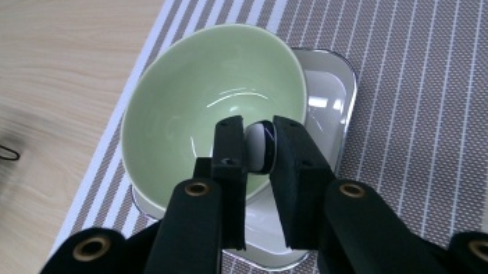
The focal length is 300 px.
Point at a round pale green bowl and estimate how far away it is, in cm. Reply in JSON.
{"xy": [225, 74], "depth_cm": 22.0}
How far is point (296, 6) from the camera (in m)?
0.269
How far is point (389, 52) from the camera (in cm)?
21.7
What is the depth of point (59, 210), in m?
0.292
